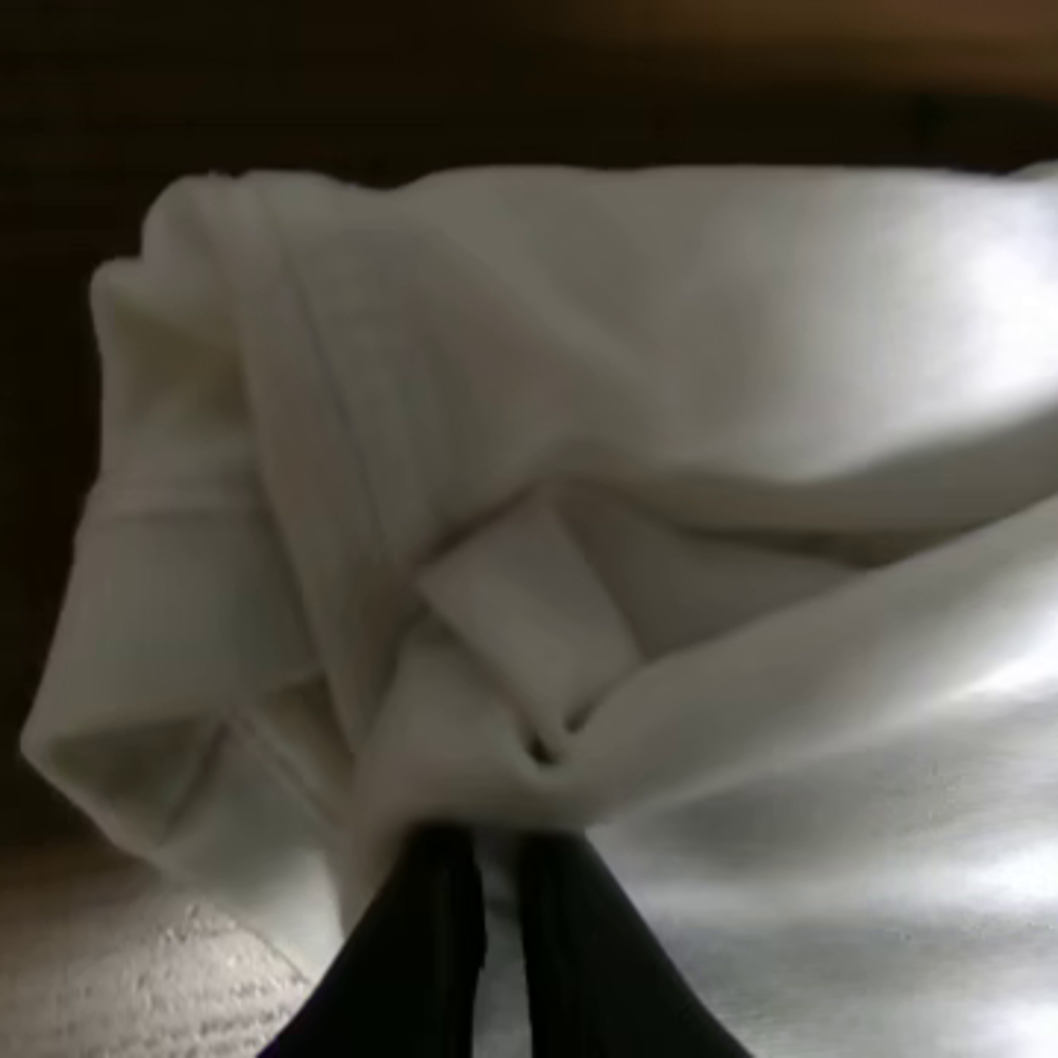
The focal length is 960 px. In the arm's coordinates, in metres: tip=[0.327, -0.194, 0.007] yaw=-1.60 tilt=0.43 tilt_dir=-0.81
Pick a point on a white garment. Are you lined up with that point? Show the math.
White garment: pixel (800, 524)
Spot straight below the gripper: (490, 868)
Error right in the image ~ 0.033 m
Error up in the image ~ 0.033 m
Image right, in the arm's axes = (cos(yaw), sin(yaw)) = (cos(-1.60), sin(-1.60)) = (-0.029, -1.000)
Image up, in the arm's axes = (-sin(yaw), cos(yaw)) = (1.000, -0.029)
Move = error right * image right + error up * image up = 0.033 * (-0.029, -1.000) + 0.033 * (1.000, -0.029) = (0.032, -0.034) m
New position = tip + move = (0.327, -0.194) + (0.032, -0.034) = (0.359, -0.228) m
Distance to move = sqrt(0.032**2 + (-0.034)**2) = 0.047 m
Lined up (within 0.02 m)? 0.047 >= 0.02, so no
